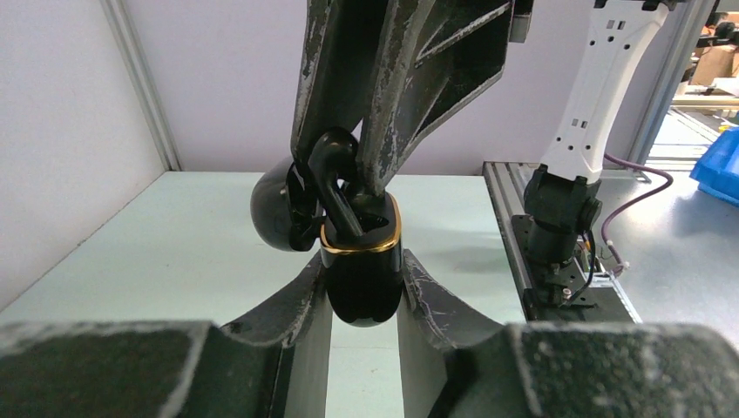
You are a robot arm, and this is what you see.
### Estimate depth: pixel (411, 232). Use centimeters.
62.7

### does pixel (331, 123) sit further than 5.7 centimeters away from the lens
Yes

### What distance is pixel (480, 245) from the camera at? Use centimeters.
59.6

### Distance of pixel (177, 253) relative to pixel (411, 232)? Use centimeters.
38.2

